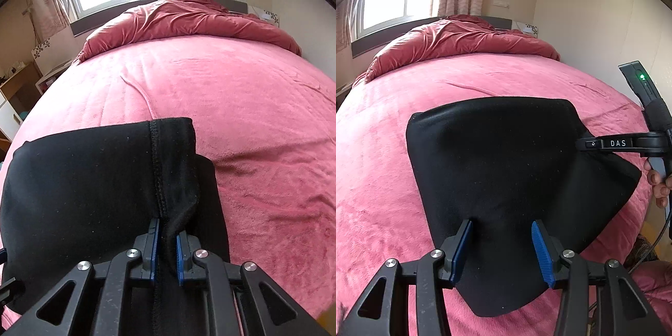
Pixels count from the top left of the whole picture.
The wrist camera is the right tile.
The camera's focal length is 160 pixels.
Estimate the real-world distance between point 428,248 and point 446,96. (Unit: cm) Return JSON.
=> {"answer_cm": 35.6}
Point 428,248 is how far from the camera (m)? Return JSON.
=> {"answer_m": 0.152}
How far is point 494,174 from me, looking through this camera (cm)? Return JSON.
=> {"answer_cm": 16.0}
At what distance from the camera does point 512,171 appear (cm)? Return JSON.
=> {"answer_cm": 16.6}
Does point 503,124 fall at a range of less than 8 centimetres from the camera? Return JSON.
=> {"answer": false}
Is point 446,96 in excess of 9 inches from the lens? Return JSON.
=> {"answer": true}
